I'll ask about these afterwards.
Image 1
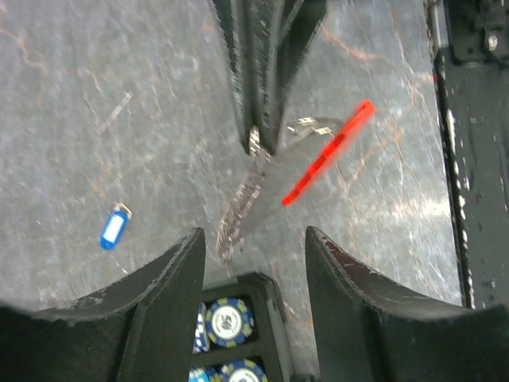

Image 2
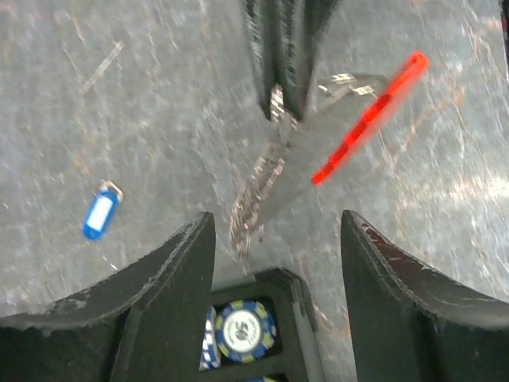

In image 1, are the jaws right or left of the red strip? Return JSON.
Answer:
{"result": "left"}
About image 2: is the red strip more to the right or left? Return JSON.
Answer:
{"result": "right"}
